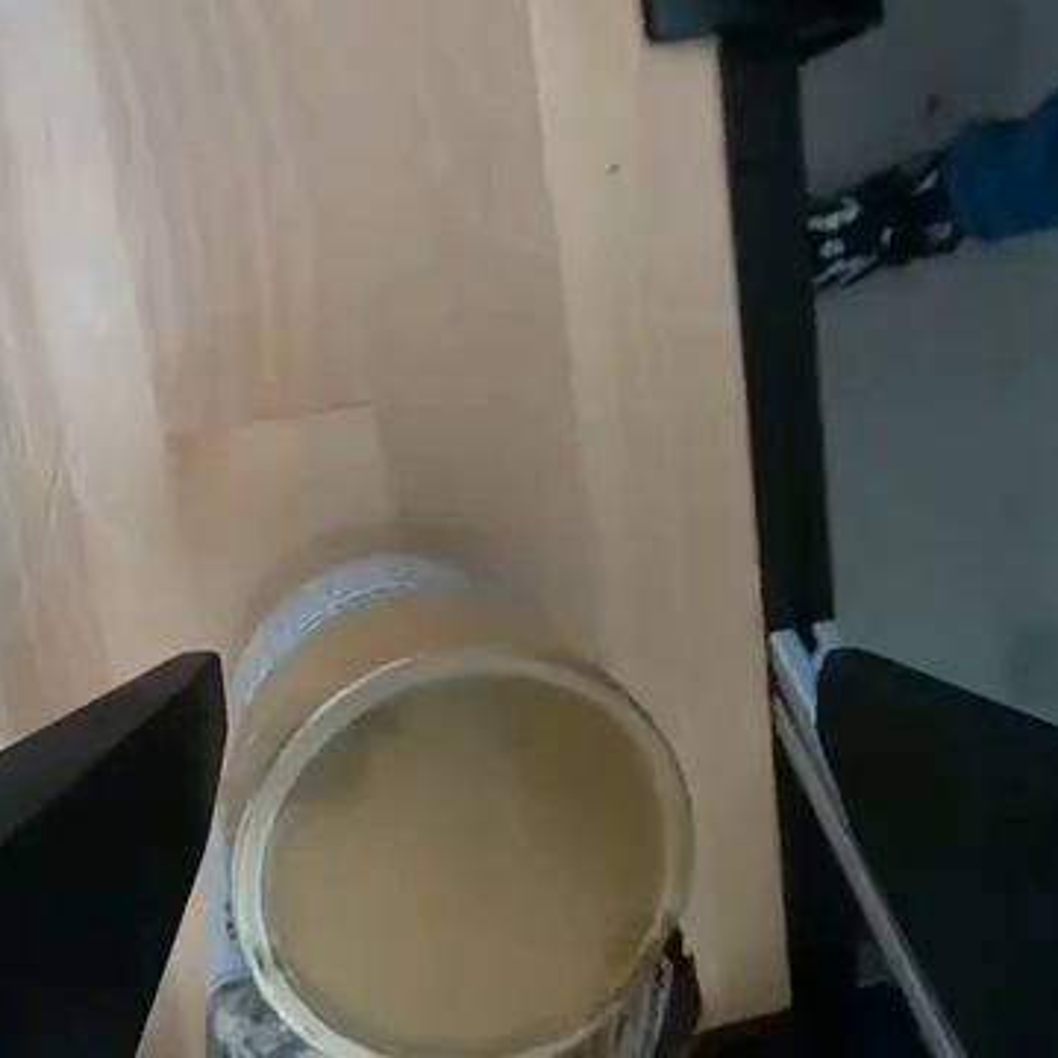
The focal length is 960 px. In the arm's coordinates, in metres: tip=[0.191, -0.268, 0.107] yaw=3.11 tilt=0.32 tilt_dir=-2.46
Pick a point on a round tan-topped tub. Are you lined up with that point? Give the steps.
Round tan-topped tub: pixel (465, 815)
Spot straight below the gripper: (510, 701)
Gap right in the image ≈ -0.005 m
Gap up in the image ≈ -0.014 m
Image right, in the arm's axes = (cos(yaw), sin(yaw)) = (cos(3.11), sin(3.11)) = (-1.000, 0.032)
Image up, in the arm's axes = (-sin(yaw), cos(yaw)) = (-0.032, -1.000)
Move = gap right * image right + gap up * image up = -0.005 * (-1.000, 0.032) + (-0.014) * (-0.032, -1.000) = (0.005, 0.014) m
Goal = tip + move = (0.191, -0.268) + (0.005, 0.014) = (0.196, -0.254) m
Distance to move = sqrt(0.005^2 + 0.014^2) = 0.015 m
Lined up (within 0.02 m)? 0.015 < 0.02, so yes
